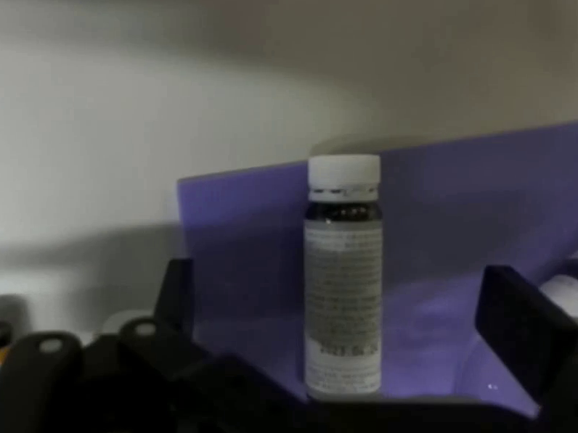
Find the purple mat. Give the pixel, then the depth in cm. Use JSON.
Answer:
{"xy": [441, 167], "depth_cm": 20.1}

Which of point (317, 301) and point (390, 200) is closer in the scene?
point (317, 301)

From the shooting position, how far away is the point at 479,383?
8.53 inches

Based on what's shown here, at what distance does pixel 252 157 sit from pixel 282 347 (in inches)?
2.56

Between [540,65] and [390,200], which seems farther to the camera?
[540,65]

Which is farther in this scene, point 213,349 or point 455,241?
point 455,241

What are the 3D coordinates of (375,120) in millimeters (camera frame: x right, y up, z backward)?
(30, 33, -188)

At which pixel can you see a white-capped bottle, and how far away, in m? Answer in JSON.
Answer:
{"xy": [343, 270], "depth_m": 0.165}

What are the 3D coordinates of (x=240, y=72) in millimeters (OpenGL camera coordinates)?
(-15, 45, -167)

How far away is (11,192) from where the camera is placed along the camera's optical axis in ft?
0.467

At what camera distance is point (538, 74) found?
0.215 metres

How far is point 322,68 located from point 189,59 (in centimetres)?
4.5

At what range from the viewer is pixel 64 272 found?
0.150 metres

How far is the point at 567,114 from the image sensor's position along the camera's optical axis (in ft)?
0.732

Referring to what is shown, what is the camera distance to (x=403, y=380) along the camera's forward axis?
202 mm

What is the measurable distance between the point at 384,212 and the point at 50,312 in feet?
0.379

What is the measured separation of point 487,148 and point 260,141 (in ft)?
0.300

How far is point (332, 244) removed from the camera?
0.541 ft

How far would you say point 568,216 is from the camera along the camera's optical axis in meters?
0.228
